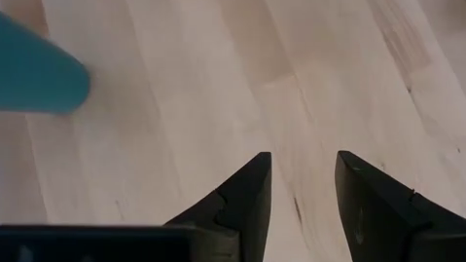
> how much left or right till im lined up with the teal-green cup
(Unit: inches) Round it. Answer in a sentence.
It comes to 8 inches left.
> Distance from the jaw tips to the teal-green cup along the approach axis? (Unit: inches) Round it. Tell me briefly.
Around 5 inches forward.
